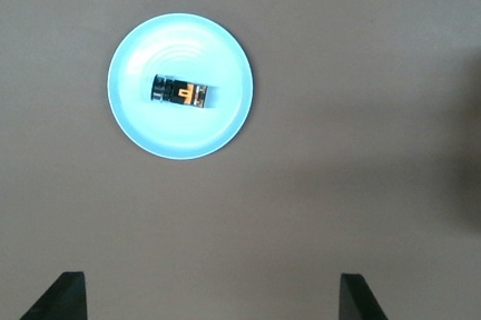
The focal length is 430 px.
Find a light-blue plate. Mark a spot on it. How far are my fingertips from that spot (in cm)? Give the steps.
Where the fingertips would meet: at (212, 297), depth ≈ 16.4 cm
Light-blue plate: at (185, 47), depth ≈ 55.4 cm
Ahead = object depth - fingertip depth = 55.4 - 16.4 = 39.0 cm
Right of the fingertips ≈ -5.9 cm
Down from the fingertips ≈ -17.5 cm
Total distance = sqrt(ahead^2 + right^2 + down^2) = sqrt(39.0^2 + (-5.9)^2 + (-17.5)^2) = 43.2 cm
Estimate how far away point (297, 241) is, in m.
0.59
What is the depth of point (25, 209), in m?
0.59
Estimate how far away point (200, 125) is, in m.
0.57
